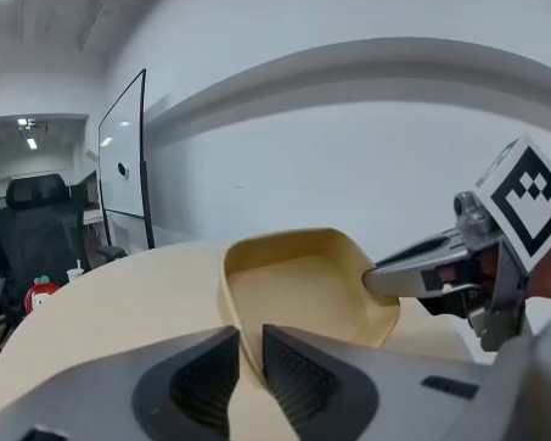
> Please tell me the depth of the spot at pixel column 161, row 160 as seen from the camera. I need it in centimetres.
127
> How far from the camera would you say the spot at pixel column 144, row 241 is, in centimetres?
159
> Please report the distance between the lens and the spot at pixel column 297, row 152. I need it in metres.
0.77
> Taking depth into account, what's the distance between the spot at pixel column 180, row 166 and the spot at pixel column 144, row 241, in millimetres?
1011
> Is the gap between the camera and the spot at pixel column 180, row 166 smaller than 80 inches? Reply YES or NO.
YES
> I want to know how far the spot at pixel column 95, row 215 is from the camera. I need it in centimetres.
165
